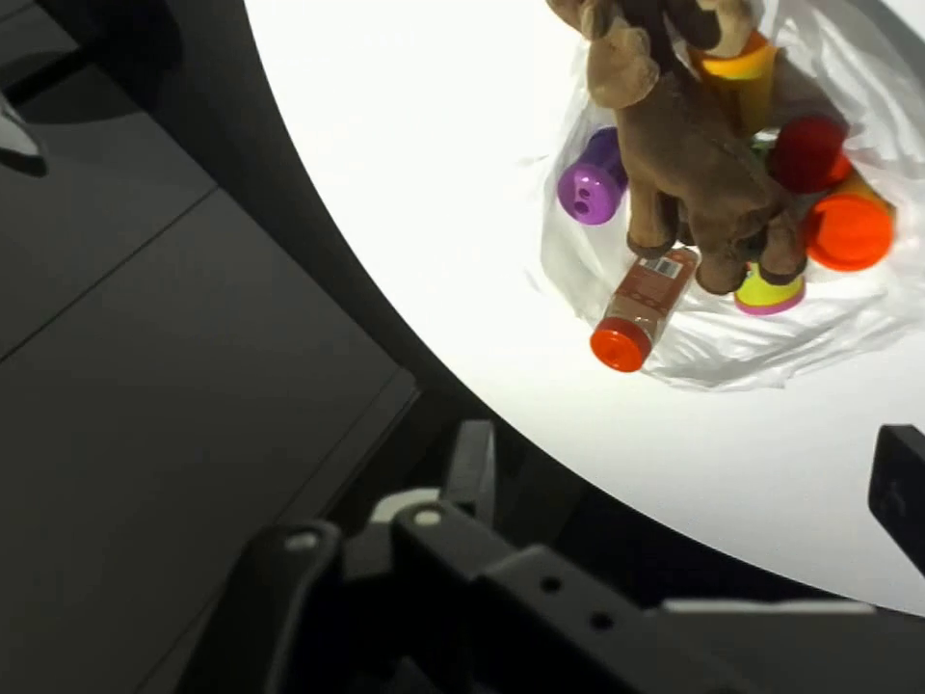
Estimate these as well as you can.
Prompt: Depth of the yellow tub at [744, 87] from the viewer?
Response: 0.386 m.

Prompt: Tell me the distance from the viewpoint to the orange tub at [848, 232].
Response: 0.414 m.

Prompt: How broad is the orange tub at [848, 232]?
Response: 0.052 m.

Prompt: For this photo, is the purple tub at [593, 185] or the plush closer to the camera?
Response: The plush.

